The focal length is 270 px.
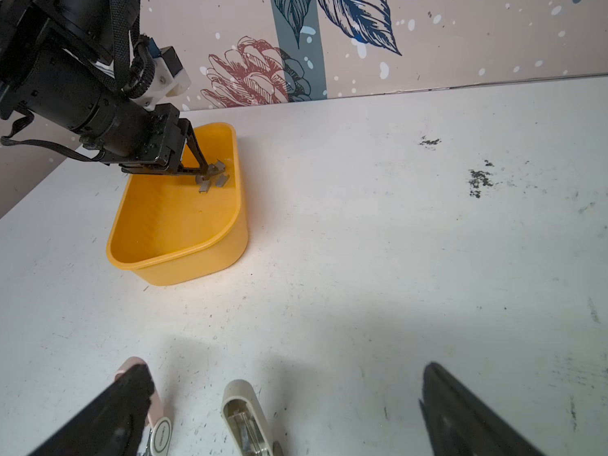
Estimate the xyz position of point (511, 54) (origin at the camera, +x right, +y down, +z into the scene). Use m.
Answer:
(0.342, -0.270, 0.470)

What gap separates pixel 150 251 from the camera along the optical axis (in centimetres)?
36.7

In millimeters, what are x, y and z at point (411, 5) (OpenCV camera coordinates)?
(175, -342, 451)

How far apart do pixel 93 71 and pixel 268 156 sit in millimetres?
266

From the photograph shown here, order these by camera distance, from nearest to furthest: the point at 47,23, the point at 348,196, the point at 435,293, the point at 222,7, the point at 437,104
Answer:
the point at 47,23 < the point at 435,293 < the point at 348,196 < the point at 437,104 < the point at 222,7

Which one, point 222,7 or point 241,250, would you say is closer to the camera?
point 241,250

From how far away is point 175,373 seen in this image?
271 mm

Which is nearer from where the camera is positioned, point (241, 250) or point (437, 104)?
point (241, 250)

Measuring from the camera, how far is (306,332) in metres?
0.275

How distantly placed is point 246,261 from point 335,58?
1.371 ft

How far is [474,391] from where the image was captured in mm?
228

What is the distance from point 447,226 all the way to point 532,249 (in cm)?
7.6

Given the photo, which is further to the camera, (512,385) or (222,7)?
(222,7)

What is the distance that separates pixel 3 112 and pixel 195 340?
0.804 feet

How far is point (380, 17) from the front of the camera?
1.550 ft

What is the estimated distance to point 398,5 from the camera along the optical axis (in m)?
0.456

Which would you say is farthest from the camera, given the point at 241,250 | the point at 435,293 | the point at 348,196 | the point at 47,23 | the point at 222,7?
the point at 222,7

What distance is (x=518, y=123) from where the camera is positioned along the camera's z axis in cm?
40.4

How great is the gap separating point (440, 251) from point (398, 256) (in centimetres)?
4.3

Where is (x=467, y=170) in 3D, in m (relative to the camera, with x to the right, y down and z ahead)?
(0.209, -0.070, 0.368)

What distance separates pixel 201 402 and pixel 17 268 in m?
0.400

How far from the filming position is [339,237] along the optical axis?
0.337 m

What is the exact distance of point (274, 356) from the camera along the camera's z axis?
10.49 inches
